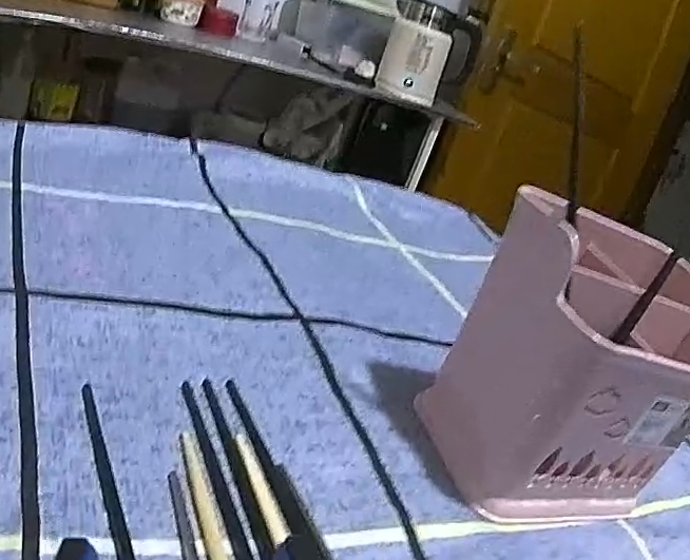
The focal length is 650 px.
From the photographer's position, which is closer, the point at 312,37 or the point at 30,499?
the point at 30,499

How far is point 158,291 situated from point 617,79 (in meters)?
1.833

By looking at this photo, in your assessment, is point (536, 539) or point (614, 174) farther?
point (614, 174)

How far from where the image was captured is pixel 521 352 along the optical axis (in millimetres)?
302

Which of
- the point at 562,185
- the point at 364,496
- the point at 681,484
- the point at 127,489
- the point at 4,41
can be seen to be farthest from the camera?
the point at 562,185

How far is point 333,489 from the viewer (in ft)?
0.913

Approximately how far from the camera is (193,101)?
1586 millimetres

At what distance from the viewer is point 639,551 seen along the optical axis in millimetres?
333

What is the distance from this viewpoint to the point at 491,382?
1.047 feet

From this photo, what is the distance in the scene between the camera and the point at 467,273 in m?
0.592

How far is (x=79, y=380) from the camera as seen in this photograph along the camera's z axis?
272 mm

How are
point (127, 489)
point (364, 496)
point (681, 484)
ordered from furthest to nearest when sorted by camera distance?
1. point (681, 484)
2. point (364, 496)
3. point (127, 489)

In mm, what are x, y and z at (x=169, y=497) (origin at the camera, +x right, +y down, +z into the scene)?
(-67, 85, 237)

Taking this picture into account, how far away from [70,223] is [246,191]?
7.36 inches

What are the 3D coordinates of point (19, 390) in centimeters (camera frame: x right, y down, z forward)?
(-13.9, 4.6, 25.2)

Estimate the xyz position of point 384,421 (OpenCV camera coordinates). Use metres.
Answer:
(0.022, 0.073, 0.337)

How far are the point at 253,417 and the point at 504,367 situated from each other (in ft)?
0.412

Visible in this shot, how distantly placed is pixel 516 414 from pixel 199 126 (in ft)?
4.779

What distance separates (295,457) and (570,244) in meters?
0.158

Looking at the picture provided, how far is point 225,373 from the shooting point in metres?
0.322

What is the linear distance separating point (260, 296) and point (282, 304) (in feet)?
0.047

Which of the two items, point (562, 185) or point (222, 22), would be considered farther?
point (562, 185)

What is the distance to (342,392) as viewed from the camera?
34.5 centimetres
